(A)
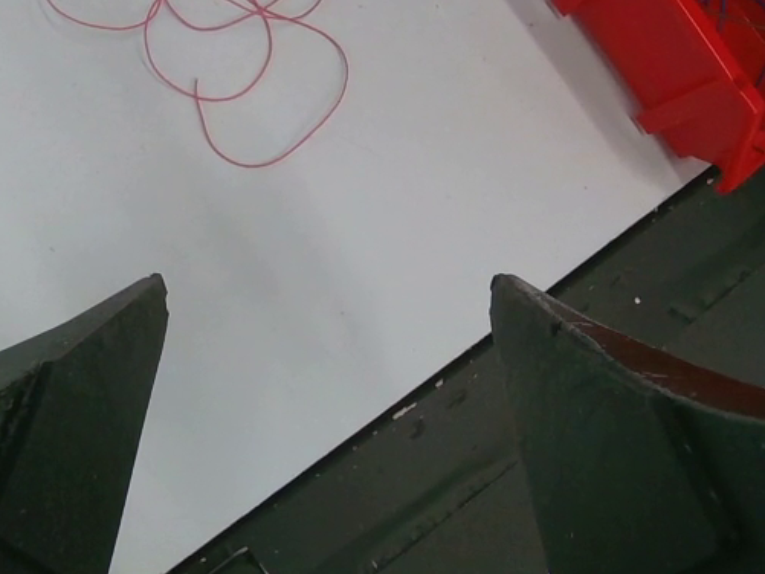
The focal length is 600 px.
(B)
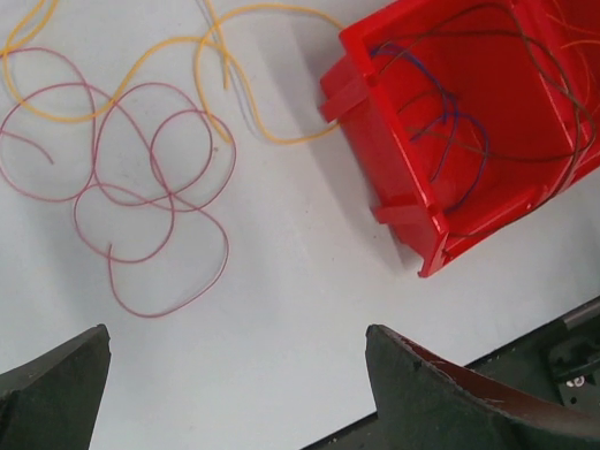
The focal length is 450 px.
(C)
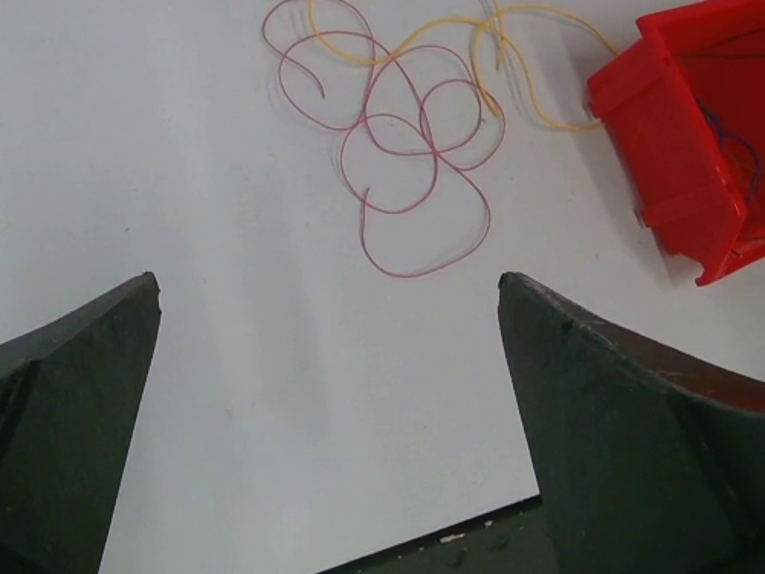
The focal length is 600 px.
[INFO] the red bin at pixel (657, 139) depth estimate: 41 cm
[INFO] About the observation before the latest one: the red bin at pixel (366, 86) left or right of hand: right
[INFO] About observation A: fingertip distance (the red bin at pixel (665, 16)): 27 cm
